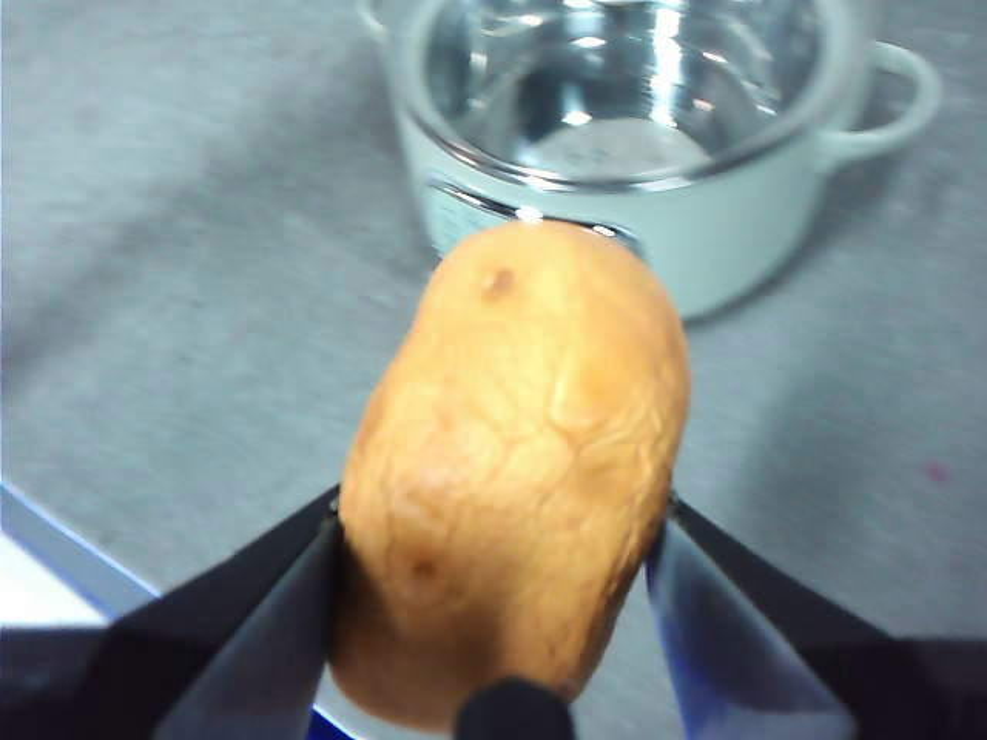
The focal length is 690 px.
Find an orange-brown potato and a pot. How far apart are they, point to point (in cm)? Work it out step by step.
Orange-brown potato: pixel (517, 464), depth ≈ 9.5 cm
Pot: pixel (725, 216), depth ≈ 32.4 cm
Difference in the image plane ≈ 13.1 cm
Depth difference = 32.4 - 9.5 = 22.9 cm
Straight-line distance = sqrt(difference in the image plane^2 + depth difference^2) = sqrt(13.1^2 + 22.9^2) = 26.4 cm
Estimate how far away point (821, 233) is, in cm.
43.8
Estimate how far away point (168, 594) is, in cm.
8.8
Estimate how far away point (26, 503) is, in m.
0.412
